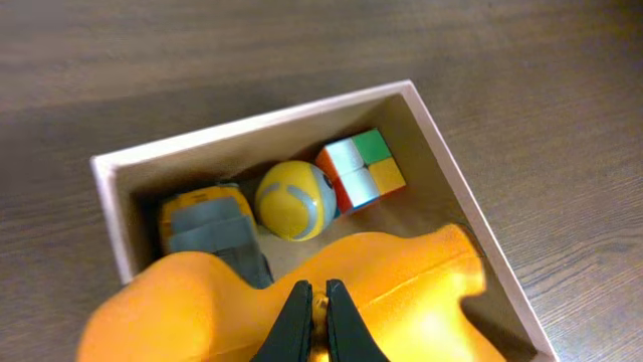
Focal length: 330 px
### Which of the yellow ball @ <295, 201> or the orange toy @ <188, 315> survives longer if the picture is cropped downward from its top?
the orange toy

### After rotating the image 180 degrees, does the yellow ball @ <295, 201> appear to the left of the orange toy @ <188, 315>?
yes

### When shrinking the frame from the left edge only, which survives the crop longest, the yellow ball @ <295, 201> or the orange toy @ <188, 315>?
the yellow ball

